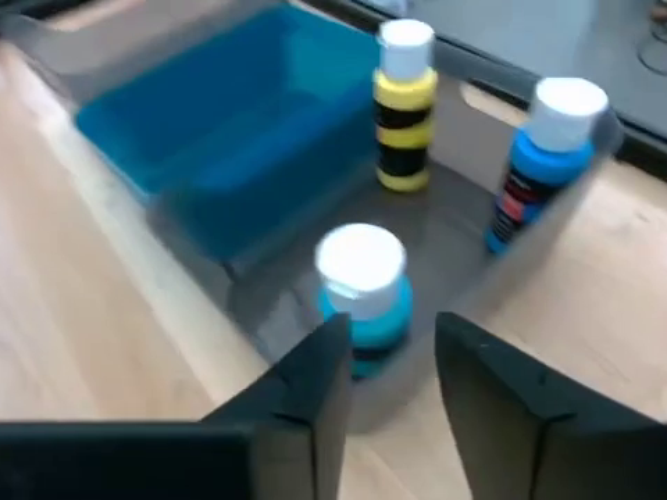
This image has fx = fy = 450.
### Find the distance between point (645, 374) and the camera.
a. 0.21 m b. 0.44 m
a

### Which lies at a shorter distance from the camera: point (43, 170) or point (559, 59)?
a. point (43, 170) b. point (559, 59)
a

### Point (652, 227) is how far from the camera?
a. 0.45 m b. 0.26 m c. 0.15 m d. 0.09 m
b

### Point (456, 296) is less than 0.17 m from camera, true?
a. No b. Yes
a

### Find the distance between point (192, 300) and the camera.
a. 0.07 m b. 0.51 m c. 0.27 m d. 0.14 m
c

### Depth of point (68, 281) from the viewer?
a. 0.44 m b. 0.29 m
b

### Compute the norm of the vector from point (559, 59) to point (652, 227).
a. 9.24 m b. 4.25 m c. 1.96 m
c

